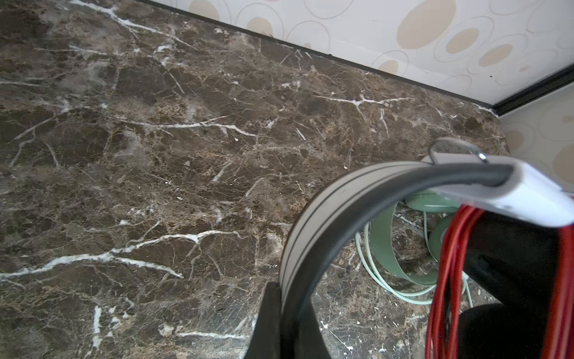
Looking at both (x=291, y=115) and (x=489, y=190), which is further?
(x=291, y=115)

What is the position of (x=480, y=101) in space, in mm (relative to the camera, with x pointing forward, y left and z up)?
(621, -607, 225)

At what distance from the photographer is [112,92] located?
0.974 feet

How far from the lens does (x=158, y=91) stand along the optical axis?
31.8 centimetres

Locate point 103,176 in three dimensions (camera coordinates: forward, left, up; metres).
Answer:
(0.266, 0.240, 0.004)

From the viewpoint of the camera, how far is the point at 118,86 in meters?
0.302

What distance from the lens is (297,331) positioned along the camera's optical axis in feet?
0.209

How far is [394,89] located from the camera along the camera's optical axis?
487 millimetres

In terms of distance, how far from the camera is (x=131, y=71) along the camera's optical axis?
313 mm

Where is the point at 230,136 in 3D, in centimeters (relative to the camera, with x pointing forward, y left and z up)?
(33.2, 8.9, 6.5)

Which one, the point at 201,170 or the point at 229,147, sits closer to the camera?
the point at 201,170

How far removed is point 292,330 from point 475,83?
2.565ft

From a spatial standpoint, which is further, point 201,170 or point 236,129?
point 236,129

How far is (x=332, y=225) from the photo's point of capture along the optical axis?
0.067 m

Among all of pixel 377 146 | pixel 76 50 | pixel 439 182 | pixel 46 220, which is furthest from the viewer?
pixel 377 146

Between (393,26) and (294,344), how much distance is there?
556mm

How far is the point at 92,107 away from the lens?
0.932ft

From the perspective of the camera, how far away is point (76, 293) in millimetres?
228

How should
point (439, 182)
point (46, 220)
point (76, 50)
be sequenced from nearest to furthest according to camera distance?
point (439, 182) → point (46, 220) → point (76, 50)

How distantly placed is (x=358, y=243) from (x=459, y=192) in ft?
0.947

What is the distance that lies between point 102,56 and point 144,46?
0.061 metres

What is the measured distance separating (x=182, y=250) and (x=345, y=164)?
0.985 feet

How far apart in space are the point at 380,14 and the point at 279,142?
327 millimetres
